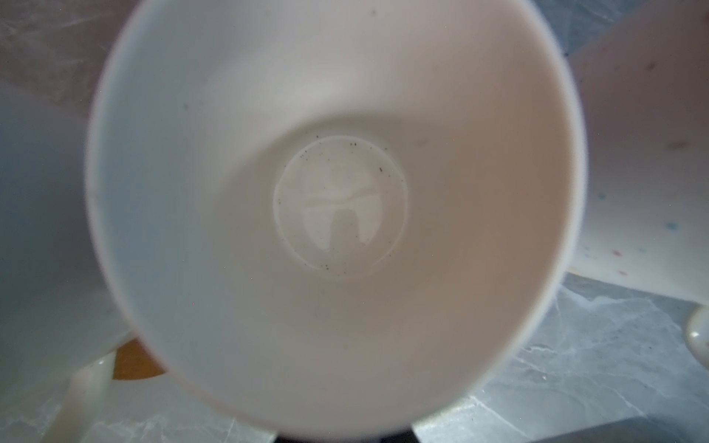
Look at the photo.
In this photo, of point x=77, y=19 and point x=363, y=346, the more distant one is point x=77, y=19.
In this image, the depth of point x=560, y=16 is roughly 5.7 inches.
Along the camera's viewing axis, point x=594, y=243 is 3.0 inches out.
